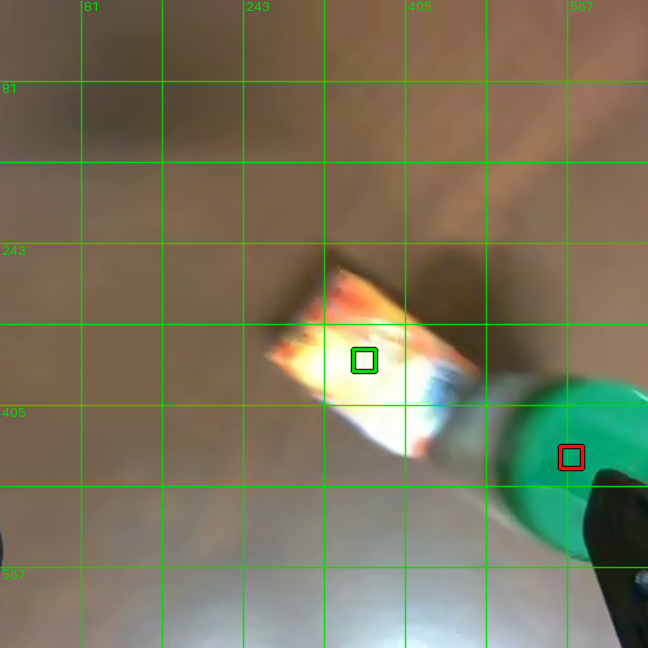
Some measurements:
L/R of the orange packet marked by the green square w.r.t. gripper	right
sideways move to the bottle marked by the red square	right: 0.104 meters
